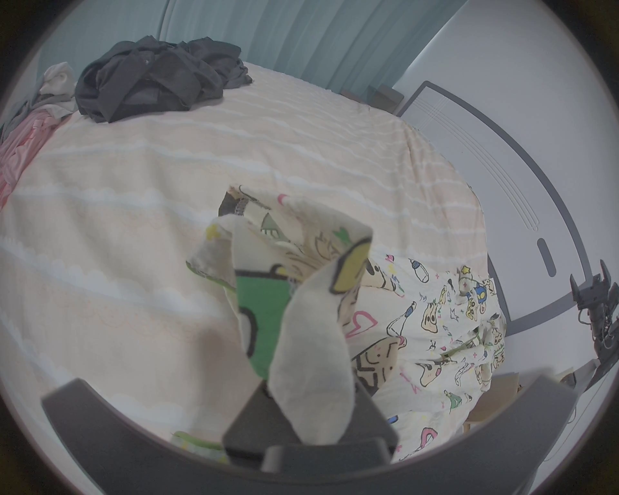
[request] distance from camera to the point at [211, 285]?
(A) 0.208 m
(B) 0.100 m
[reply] (B) 0.100 m
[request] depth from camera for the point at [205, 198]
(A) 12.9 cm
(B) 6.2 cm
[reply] (A) 12.9 cm
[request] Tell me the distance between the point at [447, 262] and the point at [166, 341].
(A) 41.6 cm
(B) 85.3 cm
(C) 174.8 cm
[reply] (A) 41.6 cm
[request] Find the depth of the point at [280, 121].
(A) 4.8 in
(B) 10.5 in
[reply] (B) 10.5 in
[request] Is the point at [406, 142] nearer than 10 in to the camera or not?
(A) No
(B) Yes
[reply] (A) No
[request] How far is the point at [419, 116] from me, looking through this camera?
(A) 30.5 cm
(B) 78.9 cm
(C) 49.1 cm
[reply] (B) 78.9 cm
